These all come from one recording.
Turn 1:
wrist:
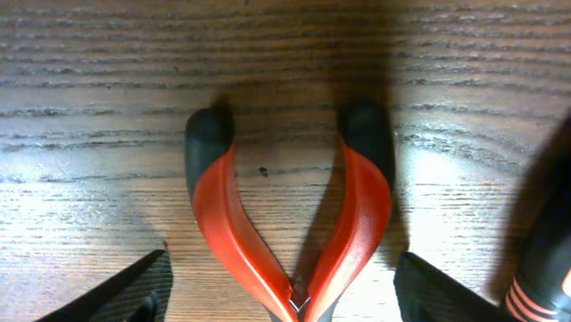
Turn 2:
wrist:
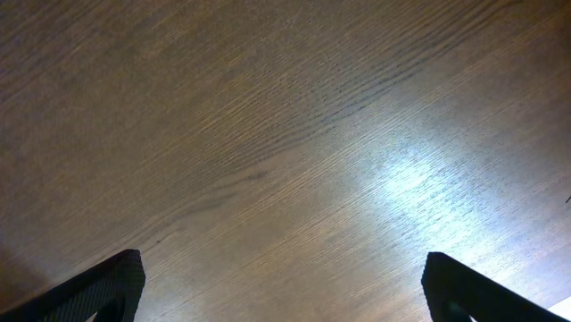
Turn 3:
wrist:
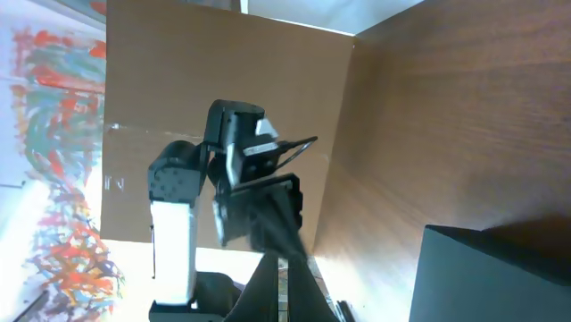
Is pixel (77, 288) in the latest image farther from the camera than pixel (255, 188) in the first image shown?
yes
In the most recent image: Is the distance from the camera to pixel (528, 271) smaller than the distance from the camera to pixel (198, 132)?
yes
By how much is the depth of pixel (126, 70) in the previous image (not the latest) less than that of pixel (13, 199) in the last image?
1.96 m
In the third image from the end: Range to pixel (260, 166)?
0.08 m
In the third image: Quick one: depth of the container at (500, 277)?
0.26 m
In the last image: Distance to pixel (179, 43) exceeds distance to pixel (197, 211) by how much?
0.48 m
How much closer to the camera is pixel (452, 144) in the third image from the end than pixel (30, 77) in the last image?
1.98 m
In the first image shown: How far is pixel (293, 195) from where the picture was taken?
0.08 m
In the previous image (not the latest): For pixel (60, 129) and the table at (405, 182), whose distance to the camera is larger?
the table at (405, 182)
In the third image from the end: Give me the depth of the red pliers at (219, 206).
0.07 m
